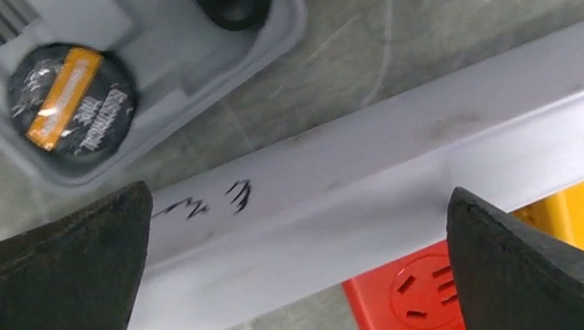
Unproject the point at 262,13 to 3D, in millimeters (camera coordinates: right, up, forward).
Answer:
(-11, 56, 181)

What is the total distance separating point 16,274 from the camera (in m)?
0.086

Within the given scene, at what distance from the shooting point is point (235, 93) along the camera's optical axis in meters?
0.213

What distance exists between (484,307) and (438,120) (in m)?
0.073

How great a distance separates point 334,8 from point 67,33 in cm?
10.3

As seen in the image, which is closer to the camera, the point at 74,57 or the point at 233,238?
the point at 233,238

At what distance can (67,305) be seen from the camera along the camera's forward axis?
0.336 ft

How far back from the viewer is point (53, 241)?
0.100 metres

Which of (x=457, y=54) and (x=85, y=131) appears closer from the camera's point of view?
(x=85, y=131)

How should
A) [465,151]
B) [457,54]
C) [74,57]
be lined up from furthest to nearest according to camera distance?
1. [457,54]
2. [74,57]
3. [465,151]

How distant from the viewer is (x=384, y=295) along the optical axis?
18.3 centimetres

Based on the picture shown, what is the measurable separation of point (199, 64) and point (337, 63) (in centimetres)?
5.9

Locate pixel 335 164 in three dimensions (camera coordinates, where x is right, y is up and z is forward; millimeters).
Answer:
(15, 0, 168)

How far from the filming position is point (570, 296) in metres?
0.075

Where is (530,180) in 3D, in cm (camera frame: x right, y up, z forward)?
(7.5, -0.5, 15.2)

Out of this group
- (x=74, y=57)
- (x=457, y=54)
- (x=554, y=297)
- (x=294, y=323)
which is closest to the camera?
(x=554, y=297)

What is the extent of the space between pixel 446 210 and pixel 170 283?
8.6 cm

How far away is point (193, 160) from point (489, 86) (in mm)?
127

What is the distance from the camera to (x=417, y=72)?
0.218 meters

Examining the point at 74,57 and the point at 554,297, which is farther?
the point at 74,57

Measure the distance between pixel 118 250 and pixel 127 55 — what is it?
3.69 inches

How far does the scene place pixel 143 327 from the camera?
155 millimetres

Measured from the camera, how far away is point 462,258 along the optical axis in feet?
0.425
